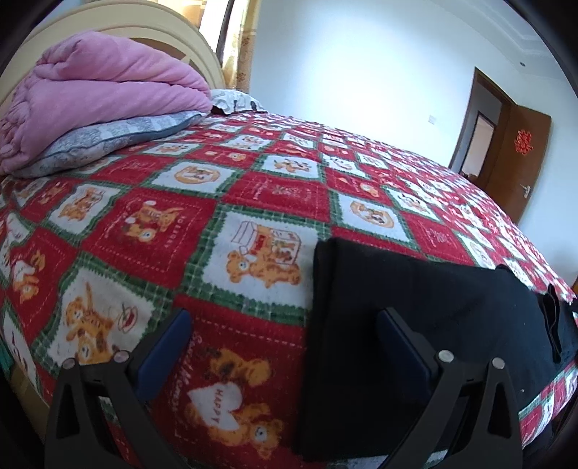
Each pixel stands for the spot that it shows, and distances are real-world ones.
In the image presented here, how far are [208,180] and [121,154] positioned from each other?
19.9 centimetres

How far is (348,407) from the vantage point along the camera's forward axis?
0.252 ft

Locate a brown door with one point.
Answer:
(516, 155)

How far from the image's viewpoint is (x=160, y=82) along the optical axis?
0.32 meters

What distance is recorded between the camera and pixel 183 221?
157mm

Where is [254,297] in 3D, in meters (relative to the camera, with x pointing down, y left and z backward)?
(0.029, 0.016, -0.122)

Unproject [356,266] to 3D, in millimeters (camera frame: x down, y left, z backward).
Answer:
(11, -43, -121)

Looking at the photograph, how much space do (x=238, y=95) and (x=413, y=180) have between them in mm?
876

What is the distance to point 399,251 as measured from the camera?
176 millimetres

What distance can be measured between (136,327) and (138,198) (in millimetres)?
127

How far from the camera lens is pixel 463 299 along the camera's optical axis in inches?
4.70

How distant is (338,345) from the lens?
0.316 feet

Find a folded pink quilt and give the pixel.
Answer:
(101, 93)

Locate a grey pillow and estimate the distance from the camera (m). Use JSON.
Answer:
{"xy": [108, 137], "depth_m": 0.219}

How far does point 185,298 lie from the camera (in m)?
0.11

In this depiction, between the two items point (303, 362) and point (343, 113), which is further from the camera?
point (343, 113)

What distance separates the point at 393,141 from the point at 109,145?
8.132ft

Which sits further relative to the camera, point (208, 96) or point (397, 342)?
point (208, 96)

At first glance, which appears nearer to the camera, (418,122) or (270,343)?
(270,343)

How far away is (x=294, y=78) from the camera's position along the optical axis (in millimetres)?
1728
